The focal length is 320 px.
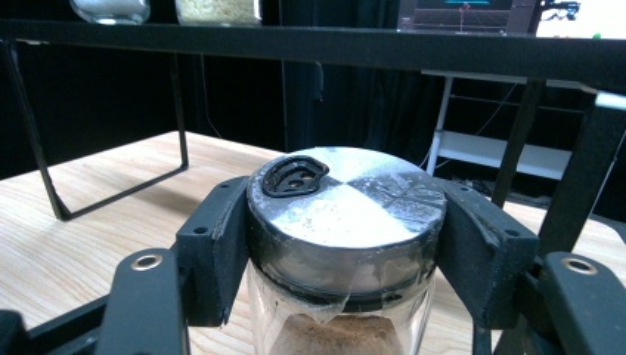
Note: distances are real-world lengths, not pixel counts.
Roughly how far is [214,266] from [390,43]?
0.410 ft

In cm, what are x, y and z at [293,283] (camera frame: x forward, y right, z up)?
(7.2, -0.4, -2.4)

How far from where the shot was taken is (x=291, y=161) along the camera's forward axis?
98mm

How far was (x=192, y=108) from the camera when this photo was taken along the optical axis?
1.54 metres

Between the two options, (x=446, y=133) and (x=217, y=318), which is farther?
(x=446, y=133)

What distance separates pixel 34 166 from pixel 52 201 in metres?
0.97

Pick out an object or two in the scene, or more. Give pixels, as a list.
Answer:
- spice jar (346,222)

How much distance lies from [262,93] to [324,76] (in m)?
0.34

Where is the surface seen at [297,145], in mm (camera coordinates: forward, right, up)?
(1689, -78, 165)

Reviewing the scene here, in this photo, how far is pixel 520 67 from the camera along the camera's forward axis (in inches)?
4.96

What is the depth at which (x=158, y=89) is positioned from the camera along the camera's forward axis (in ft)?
4.58

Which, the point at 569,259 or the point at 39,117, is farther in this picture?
the point at 39,117

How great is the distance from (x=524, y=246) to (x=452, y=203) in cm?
2.1

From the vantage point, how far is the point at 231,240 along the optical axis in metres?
0.07

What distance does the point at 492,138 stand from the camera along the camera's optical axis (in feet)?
5.75

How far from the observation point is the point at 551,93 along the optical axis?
1.50 metres

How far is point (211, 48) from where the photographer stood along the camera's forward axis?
19.2 cm

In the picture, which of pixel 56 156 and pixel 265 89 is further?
pixel 265 89
